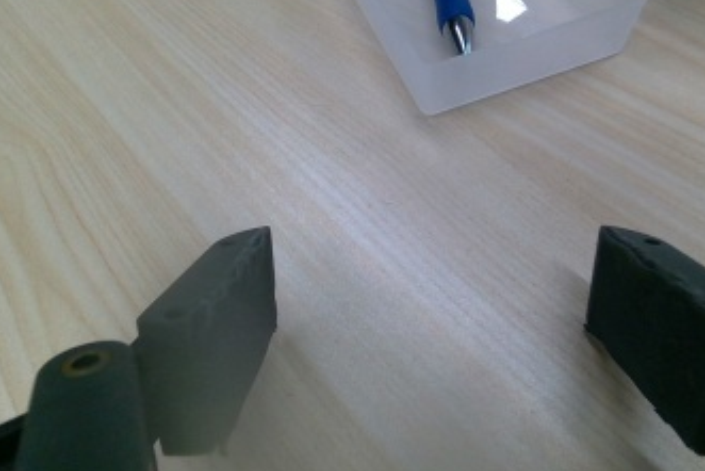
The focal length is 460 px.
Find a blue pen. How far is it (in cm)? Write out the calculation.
Position in the image: (454, 7)
Edges: (438, 15), (472, 9)
Apparent size = √((472 - 438)² + (15 - 9)²) = 35 px
Actual size ≈ 1.1 cm
Distance = focal length · actual size / apparent size = 460 · 1.1 / 35 = 14.5 cm
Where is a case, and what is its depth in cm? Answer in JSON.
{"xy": [580, 20], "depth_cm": 13.0}
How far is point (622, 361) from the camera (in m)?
0.084
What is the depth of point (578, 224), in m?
0.117
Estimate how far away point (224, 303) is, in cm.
7.0
